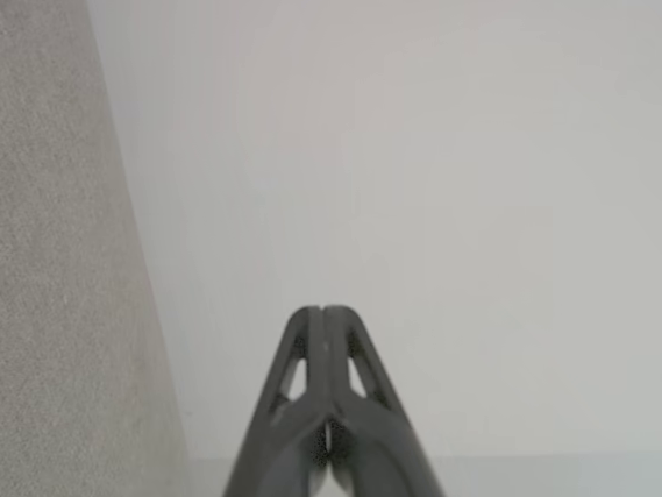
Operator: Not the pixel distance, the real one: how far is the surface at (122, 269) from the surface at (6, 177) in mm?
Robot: Just about 144 mm.
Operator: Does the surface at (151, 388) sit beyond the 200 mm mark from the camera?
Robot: yes
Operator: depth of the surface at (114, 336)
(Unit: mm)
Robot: 370 mm from the camera.
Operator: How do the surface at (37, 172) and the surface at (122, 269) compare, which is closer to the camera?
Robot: The surface at (37, 172) is closest.
